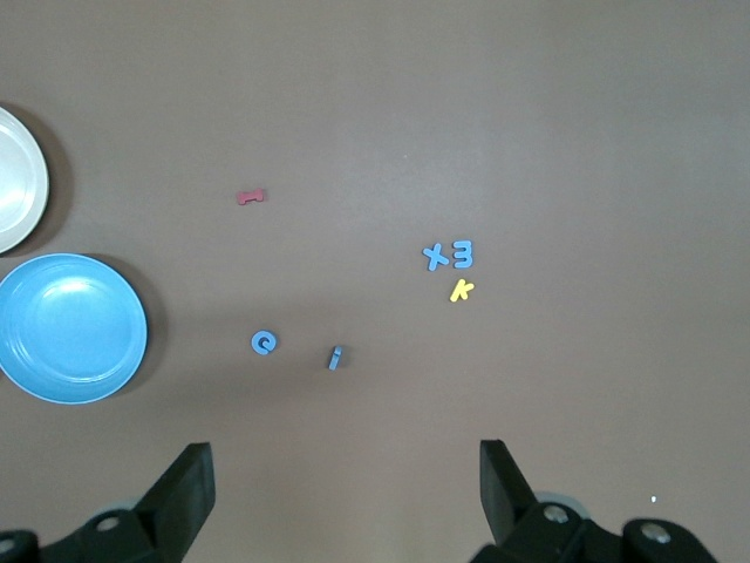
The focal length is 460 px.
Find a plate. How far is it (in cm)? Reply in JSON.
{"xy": [74, 331], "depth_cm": 59.7}
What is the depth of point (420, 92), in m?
0.59
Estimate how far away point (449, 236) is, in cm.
61.3
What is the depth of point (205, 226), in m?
0.60
